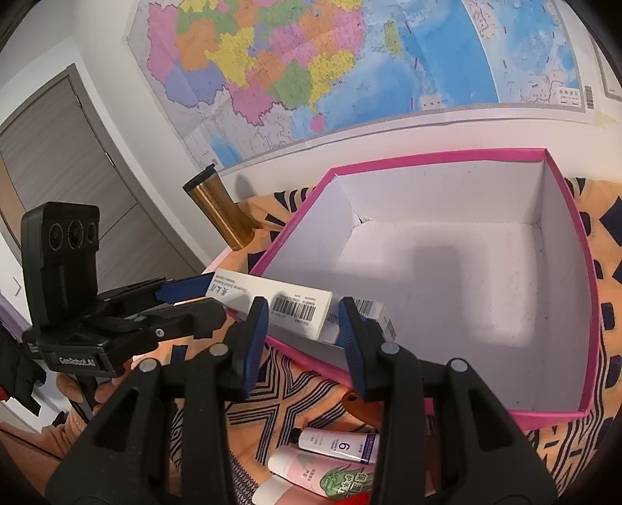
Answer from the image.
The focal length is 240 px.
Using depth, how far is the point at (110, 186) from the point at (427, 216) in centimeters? That's roughly 147.9 cm.
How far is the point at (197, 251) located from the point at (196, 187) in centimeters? Around 108.9 cm, point to point.
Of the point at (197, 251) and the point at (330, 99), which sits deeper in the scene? My answer is the point at (197, 251).
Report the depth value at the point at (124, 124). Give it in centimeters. I'd estimate 85.5 cm.
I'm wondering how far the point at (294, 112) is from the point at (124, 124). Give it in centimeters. Straight line: 109.8 cm.
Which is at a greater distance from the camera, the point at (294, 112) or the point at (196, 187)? The point at (196, 187) is more distant.
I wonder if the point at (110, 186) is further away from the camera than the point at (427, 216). Yes.
